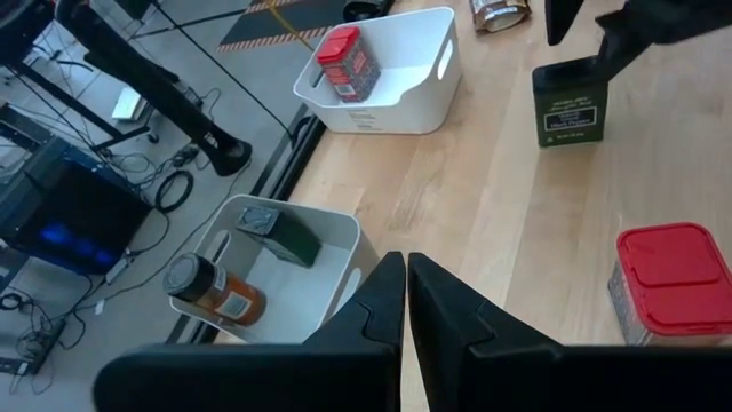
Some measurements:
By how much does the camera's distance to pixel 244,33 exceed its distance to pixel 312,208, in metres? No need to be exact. Estimated 2.67 m.
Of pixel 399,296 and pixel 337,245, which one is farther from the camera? Pixel 337,245, by depth.
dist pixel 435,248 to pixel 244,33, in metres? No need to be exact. approx 3.24 m
